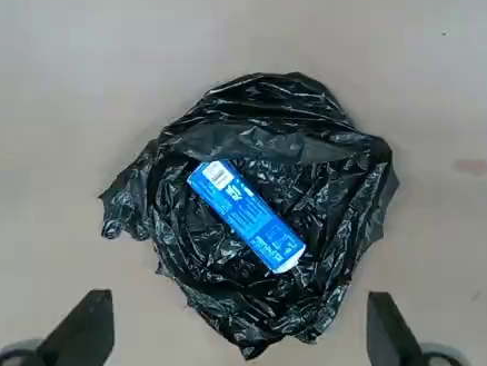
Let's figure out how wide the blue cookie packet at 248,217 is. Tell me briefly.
It measures about 6 centimeters.
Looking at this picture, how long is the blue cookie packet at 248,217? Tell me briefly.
I make the blue cookie packet at 248,217 about 19 centimeters.
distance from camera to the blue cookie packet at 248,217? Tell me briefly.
About 57 centimeters.
